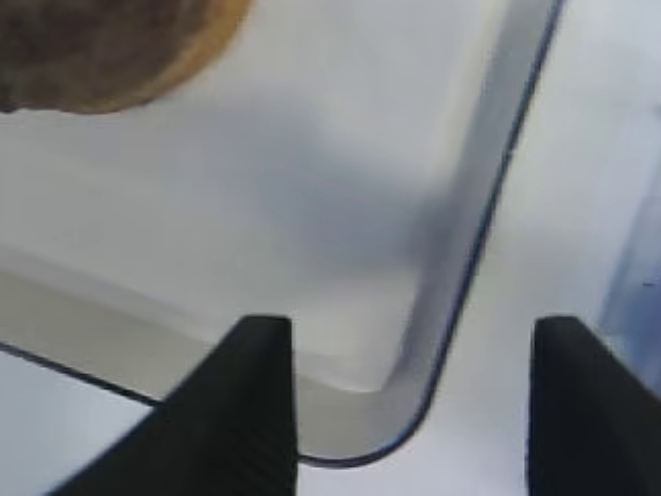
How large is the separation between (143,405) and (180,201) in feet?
0.216

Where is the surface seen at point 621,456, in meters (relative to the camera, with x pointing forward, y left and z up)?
(0.084, -0.025, -0.018)

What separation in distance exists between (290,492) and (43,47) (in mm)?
158

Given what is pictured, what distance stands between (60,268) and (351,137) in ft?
0.328

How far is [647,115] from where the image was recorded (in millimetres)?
244

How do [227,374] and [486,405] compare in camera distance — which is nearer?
[227,374]

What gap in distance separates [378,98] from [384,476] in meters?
0.111

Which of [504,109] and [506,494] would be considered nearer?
[504,109]

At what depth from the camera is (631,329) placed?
0.262 meters

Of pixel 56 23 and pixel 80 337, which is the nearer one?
pixel 56 23

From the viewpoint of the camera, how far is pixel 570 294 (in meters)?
0.264

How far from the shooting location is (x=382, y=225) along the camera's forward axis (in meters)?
0.271

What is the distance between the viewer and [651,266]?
0.255 metres

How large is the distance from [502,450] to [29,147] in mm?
161

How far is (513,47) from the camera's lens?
0.810 ft

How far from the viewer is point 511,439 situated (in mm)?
281

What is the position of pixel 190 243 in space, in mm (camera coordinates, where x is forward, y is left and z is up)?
(291, 40, 1)

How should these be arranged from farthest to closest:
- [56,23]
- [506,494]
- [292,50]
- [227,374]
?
1. [506,494]
2. [292,50]
3. [56,23]
4. [227,374]

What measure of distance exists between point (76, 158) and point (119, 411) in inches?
3.08

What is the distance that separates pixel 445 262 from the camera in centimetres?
26.8

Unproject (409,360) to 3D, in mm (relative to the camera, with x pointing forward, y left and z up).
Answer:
(280, -22, -31)

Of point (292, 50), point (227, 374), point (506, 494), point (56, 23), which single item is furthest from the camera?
point (506, 494)

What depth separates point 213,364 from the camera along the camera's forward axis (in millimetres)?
104
